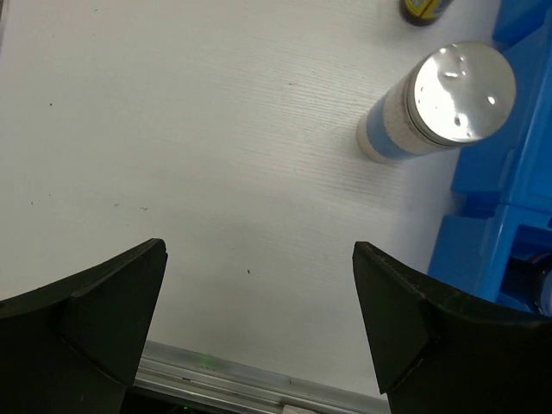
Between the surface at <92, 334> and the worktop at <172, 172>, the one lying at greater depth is the worktop at <172, 172>.
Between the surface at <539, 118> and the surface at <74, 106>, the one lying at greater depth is the surface at <74, 106>.
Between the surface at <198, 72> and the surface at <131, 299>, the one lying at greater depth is the surface at <198, 72>.
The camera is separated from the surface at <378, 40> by 332 mm.
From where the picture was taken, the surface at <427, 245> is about 342 mm away.
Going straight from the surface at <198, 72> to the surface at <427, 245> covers 290 mm.
